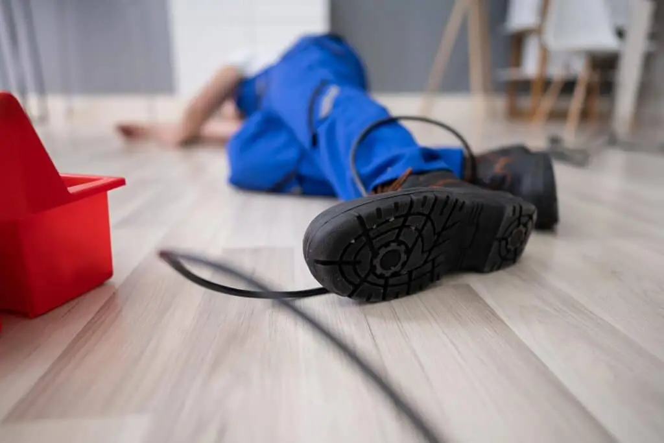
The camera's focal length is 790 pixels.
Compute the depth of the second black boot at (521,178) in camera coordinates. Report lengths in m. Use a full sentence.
Seen from the camera, the second black boot at (521,178) lies at a depth of 1.208 m.
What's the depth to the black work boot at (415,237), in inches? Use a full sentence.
The range from the camera to the black work boot at (415,237) is 38.0 in.
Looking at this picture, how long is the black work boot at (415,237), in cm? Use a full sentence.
At its longest, the black work boot at (415,237) measures roughly 28.9 cm.
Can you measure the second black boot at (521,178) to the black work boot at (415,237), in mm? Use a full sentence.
The vector from the second black boot at (521,178) to the black work boot at (415,237) has a length of 318 mm.
